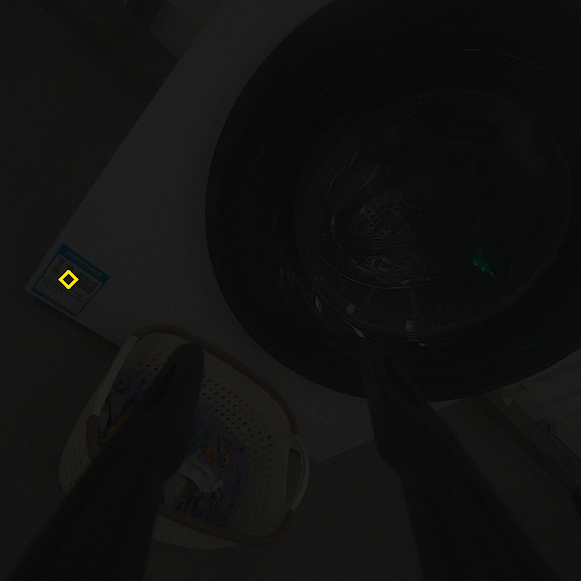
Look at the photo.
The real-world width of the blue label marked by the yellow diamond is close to 6.6 centimetres.
